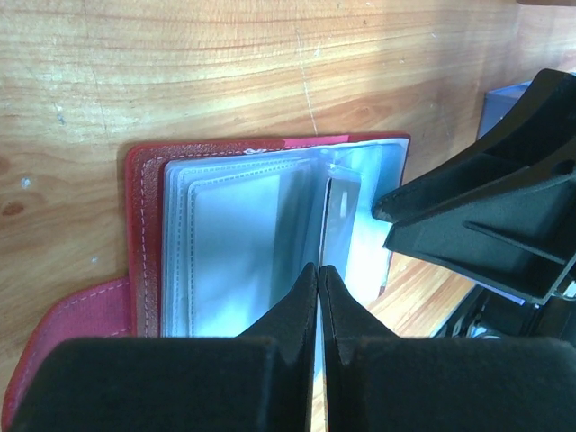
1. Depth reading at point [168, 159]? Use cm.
It's about 12 cm away.
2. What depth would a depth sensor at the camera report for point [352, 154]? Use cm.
Looks like 18 cm.
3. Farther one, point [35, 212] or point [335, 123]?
Probably point [335, 123].
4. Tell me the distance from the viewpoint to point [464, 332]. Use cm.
46 cm from the camera.
